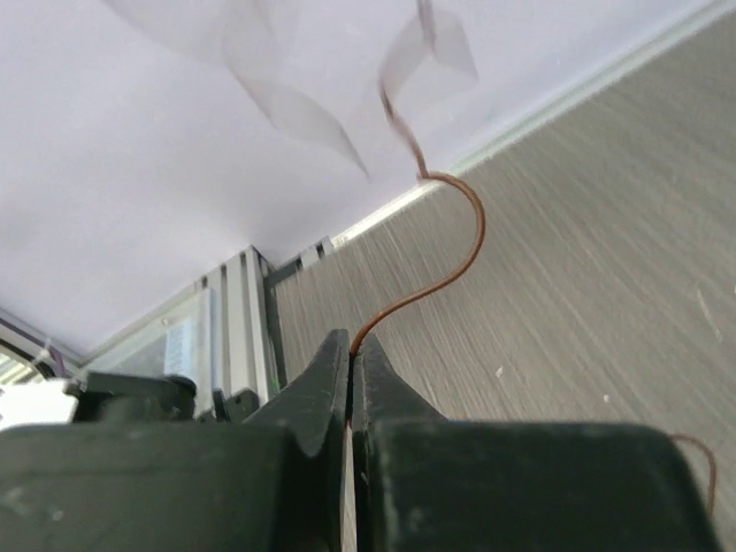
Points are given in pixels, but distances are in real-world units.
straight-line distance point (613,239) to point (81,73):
473 mm
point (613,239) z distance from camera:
361 mm
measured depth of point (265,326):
514 mm
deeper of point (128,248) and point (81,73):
Point (128,248)
